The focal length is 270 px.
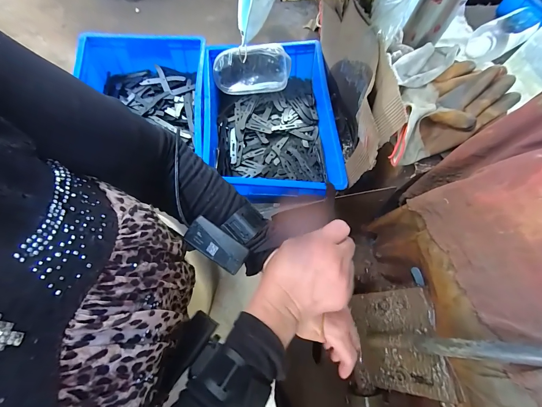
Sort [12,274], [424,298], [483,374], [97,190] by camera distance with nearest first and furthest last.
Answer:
[12,274] → [97,190] → [483,374] → [424,298]

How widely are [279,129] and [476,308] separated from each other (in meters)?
0.535

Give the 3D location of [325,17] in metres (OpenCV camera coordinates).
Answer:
(0.110, -0.378, 0.549)

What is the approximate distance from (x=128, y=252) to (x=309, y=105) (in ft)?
2.076

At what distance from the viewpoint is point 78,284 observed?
0.597ft

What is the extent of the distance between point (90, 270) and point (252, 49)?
64.5 centimetres

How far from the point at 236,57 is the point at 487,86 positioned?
524mm

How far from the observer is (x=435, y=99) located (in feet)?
1.458

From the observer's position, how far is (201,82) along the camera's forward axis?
0.646m

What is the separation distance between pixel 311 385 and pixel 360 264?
0.922 ft

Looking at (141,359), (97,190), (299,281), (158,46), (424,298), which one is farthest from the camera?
(158,46)

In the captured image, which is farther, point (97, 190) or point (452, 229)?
point (452, 229)

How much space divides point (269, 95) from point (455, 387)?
0.701m

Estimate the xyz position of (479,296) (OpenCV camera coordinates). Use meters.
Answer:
(0.243, 0.108, 0.314)

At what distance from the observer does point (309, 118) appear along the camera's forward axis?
2.315ft

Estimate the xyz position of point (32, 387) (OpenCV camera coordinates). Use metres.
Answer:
(-0.136, 0.104, 0.154)

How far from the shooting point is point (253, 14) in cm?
43.7

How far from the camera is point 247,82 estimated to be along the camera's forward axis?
0.724m

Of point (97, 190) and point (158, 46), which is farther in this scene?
point (158, 46)

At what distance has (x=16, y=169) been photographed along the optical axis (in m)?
0.161

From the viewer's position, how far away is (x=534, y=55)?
47.6cm

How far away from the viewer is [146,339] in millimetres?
211

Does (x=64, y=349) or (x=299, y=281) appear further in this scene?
(x=299, y=281)
